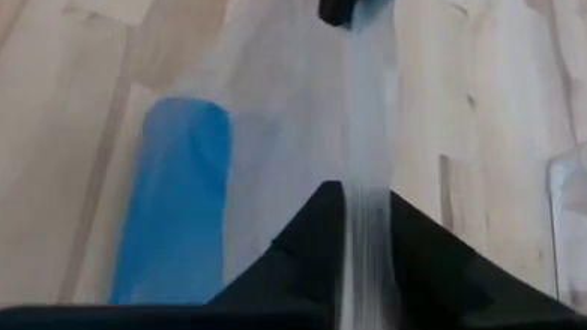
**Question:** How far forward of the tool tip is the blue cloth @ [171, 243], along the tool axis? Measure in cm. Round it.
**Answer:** 11 centimeters

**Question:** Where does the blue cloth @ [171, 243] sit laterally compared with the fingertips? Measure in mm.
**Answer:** left by 81 millimeters

